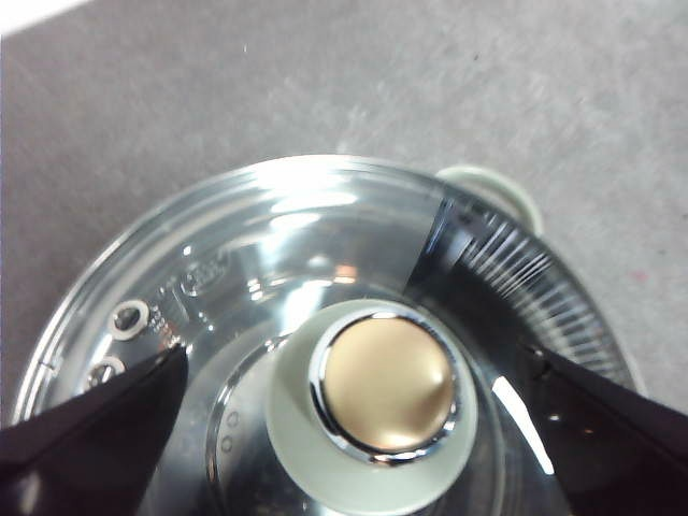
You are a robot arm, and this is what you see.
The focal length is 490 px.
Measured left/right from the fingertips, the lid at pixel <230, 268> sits two inches to the left.
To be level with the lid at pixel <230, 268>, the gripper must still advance four inches.
